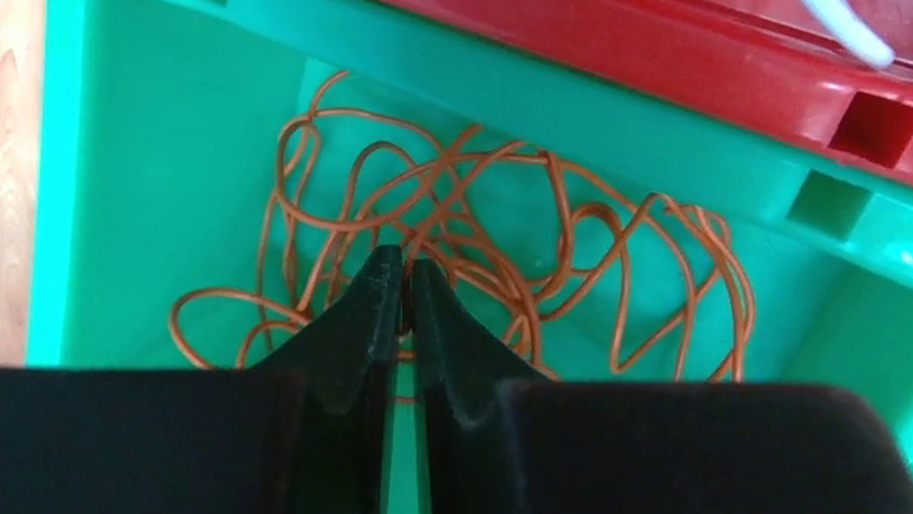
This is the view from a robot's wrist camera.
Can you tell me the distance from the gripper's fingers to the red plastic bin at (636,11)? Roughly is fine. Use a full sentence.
The distance separating the red plastic bin from the fingertips is 0.09 meters.
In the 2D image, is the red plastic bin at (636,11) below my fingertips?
No.
